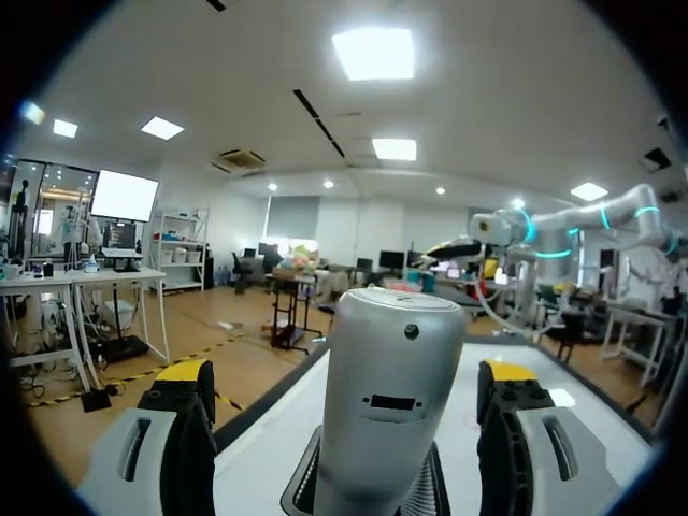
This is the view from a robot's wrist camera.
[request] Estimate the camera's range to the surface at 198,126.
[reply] 222.7 cm
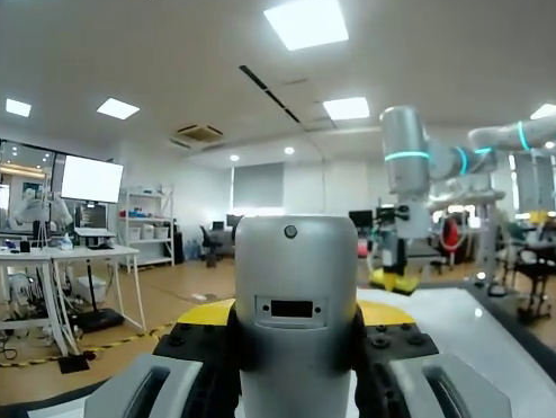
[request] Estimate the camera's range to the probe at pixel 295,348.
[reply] 7.4 cm
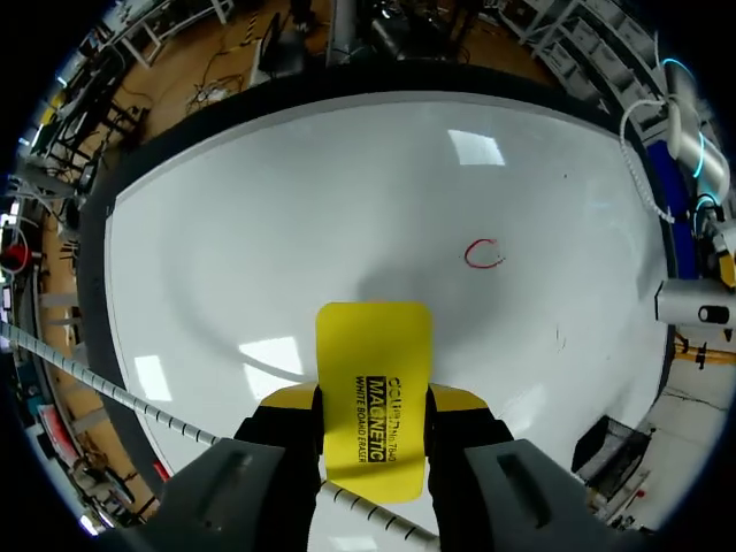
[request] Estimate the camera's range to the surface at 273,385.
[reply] 15.6 cm
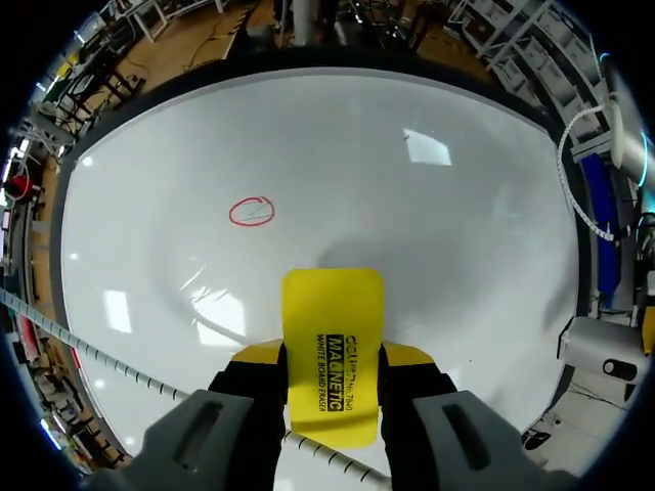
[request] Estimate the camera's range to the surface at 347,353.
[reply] 8.8 cm
